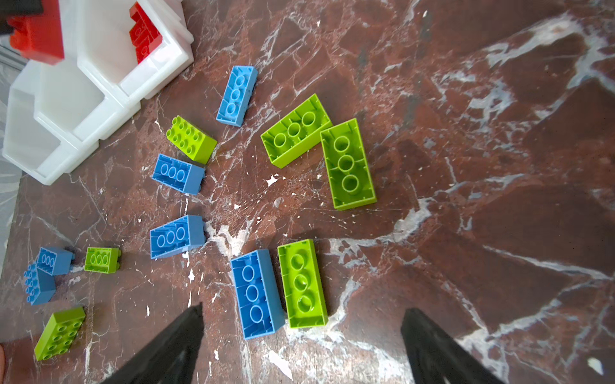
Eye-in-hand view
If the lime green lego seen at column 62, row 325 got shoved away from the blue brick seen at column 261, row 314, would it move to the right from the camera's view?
no
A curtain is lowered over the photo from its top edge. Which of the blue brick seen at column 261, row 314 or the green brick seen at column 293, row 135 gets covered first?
the green brick
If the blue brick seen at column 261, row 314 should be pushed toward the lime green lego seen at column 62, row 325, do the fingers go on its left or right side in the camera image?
right
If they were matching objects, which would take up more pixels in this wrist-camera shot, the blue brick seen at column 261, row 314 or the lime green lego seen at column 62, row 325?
the blue brick
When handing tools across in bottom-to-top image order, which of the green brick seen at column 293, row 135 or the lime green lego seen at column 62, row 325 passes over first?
the lime green lego
